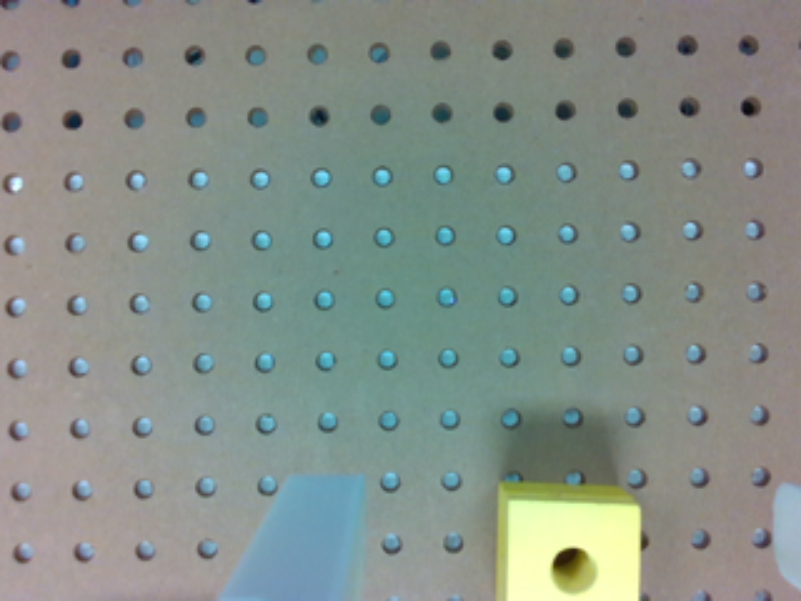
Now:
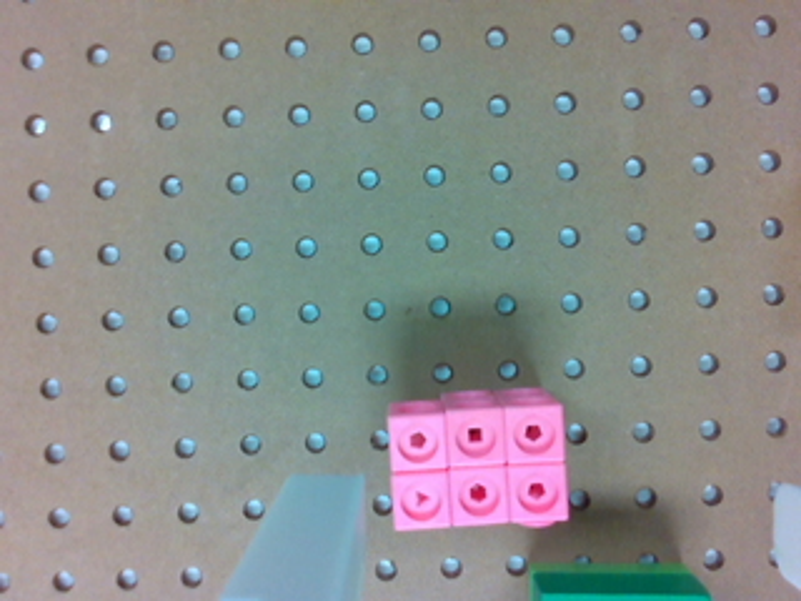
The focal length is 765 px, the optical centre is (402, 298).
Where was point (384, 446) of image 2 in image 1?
out of view
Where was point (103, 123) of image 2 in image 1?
out of view
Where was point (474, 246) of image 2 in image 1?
[180, 555]
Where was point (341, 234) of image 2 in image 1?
[55, 541]
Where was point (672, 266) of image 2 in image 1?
[362, 577]
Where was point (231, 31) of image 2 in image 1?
out of view
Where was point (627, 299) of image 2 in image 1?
out of view
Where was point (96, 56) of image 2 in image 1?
out of view
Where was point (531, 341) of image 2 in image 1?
out of view
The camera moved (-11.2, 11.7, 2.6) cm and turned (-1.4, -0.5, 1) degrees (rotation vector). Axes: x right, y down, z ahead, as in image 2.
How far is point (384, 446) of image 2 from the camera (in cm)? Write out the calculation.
In image 1: out of view, so can't triangulate
Estimated depth ≈ 29.0 cm
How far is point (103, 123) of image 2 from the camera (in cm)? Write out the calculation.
In image 1: out of view, so can't triangulate
Estimated depth ≈ 28.8 cm
